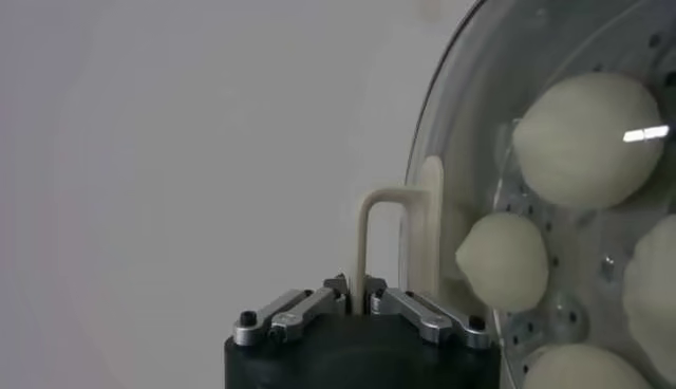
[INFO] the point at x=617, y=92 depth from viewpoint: 17.4 centimetres.
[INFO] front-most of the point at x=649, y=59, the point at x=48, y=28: The point at x=649, y=59.
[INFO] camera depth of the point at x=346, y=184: 51.9 centimetres.
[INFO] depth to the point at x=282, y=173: 51.5 centimetres.
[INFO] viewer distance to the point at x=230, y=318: 51.3 centimetres.
